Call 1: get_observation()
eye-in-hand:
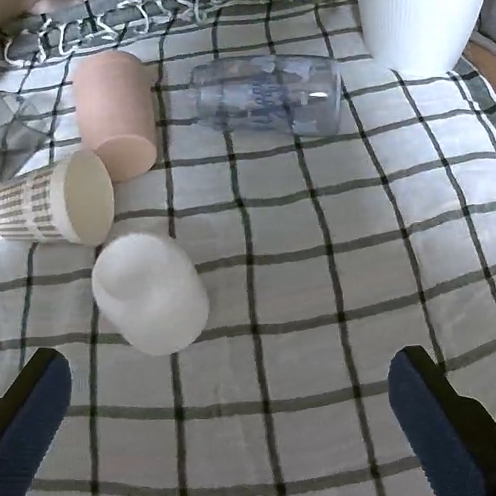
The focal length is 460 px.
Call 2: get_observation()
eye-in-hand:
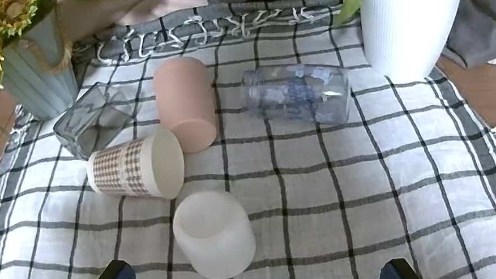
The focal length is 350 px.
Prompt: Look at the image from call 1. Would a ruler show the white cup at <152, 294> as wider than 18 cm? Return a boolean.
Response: false

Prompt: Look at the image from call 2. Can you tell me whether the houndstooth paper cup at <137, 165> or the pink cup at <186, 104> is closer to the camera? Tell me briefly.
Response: The houndstooth paper cup.

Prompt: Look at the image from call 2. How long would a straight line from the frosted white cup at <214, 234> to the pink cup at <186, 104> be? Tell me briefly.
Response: Around 17.0 cm, point to point.

